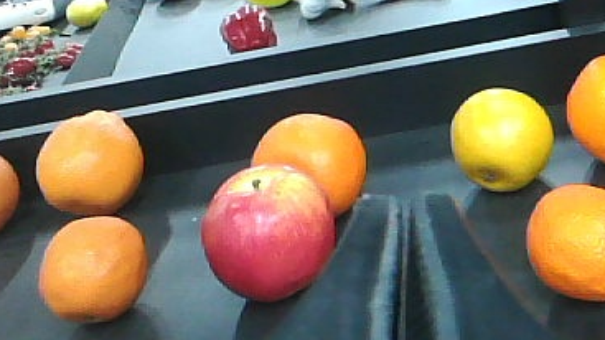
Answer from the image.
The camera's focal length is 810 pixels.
the apple at pixel [267, 226] real width: 9.2cm
